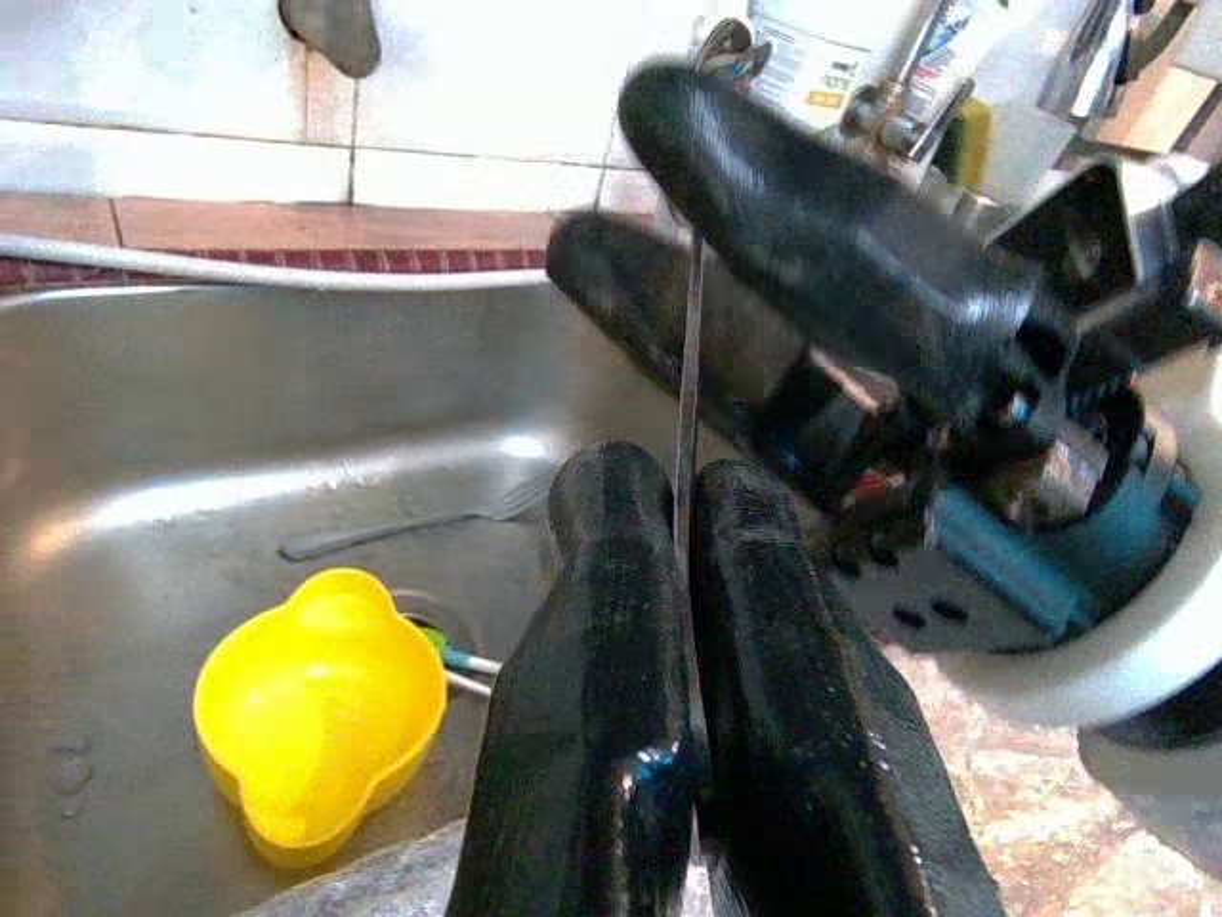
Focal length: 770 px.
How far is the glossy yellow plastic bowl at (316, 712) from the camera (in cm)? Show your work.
True span: about 10.5 cm
Opposite edges: (244, 624), (387, 799)
Span in the image = sqrt((387 - 244)^2 + (799 - 624)^2) = 226 px
Depth = focal length * true span / span in the image = 770 * 10.5 / 226 = 35.8 cm
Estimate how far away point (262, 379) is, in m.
0.440
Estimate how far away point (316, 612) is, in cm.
38.5
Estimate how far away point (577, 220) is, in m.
0.140
